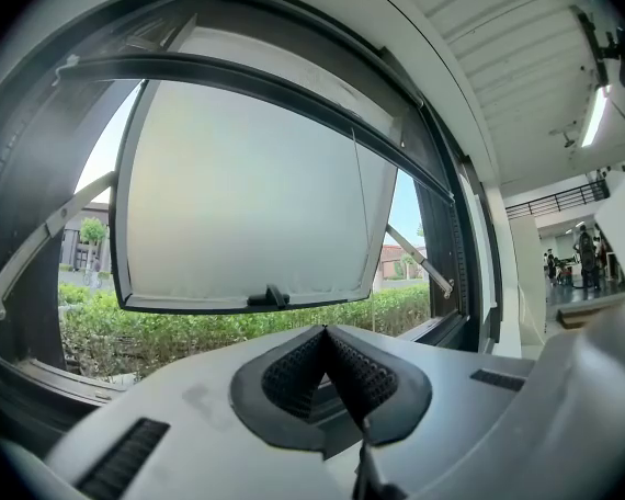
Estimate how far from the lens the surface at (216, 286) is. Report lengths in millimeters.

Maybe 395 mm.

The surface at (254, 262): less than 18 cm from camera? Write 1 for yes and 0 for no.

0

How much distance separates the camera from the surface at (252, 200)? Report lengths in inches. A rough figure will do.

16 in or so.

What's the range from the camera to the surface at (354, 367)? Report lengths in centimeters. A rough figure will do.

Depth: 8 cm.

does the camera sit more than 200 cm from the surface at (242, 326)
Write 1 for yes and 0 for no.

0

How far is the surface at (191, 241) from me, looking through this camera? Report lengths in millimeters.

Roughly 349 mm from the viewpoint.

